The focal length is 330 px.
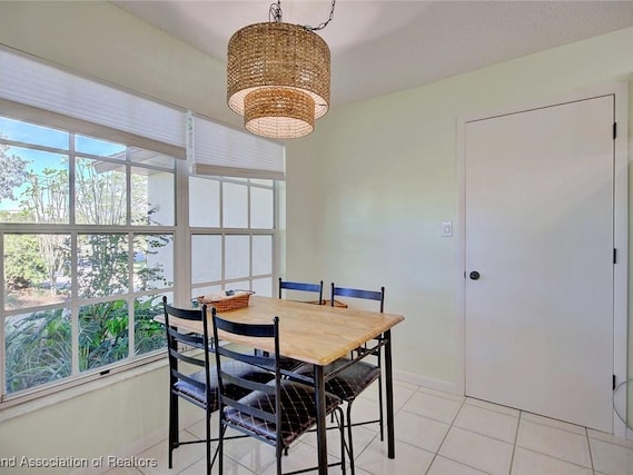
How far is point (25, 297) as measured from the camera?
4.86 feet

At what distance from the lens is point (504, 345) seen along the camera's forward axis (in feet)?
7.82

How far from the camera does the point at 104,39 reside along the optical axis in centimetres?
171

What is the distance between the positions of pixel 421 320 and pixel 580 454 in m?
1.19

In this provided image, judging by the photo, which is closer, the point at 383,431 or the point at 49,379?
the point at 49,379

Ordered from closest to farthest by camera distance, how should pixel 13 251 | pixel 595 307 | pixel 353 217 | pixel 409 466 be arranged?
pixel 13 251, pixel 409 466, pixel 595 307, pixel 353 217

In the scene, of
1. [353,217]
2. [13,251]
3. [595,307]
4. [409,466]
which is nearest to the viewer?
[13,251]

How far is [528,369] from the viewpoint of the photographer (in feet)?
7.56

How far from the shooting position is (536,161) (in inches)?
88.7

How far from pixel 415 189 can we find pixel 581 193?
42.5 inches

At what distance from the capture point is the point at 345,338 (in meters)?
1.42

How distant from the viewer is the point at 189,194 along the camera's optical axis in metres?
2.19

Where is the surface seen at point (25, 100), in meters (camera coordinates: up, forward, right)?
(0.61, 1.42, -1.30)

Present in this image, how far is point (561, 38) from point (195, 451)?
334 cm

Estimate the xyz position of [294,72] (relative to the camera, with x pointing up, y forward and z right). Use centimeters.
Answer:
(67, 132, -9)

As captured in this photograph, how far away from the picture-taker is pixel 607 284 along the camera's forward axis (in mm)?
2050

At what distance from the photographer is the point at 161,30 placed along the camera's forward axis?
1.95 metres

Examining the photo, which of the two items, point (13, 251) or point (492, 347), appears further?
point (492, 347)

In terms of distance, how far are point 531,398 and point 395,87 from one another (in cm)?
256

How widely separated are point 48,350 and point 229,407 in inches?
37.3

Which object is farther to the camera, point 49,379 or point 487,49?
point 487,49

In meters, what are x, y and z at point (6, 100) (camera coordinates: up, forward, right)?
(0.58, 1.36, -1.32)

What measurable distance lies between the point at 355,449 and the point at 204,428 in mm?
966
